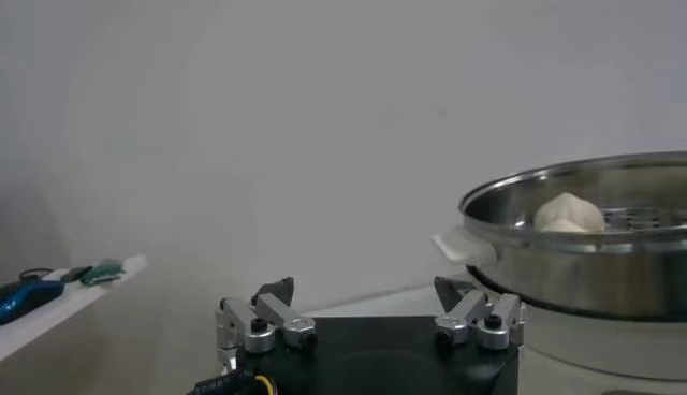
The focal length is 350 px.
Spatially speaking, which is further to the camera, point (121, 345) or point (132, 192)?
point (121, 345)

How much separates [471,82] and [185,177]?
1.833ft

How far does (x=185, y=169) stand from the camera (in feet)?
2.153

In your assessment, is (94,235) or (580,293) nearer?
(580,293)

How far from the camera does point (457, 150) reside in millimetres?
665

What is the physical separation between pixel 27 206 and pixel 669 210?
1.038 meters

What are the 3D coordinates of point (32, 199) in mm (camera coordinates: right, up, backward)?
(-594, 3, -659)

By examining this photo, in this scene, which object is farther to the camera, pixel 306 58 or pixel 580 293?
pixel 306 58

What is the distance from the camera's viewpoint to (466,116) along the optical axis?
0.652 m

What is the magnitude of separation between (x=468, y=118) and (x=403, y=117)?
12.3 cm

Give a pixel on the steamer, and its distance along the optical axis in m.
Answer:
(580, 247), 0.270 m

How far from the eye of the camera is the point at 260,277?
0.709 metres

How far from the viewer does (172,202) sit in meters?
0.669

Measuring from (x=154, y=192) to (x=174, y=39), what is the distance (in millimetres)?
279

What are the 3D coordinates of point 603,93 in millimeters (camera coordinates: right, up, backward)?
(475, 198, -645)

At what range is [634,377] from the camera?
0.283 meters

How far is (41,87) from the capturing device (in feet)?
2.023

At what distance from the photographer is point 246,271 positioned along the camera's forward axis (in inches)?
27.76
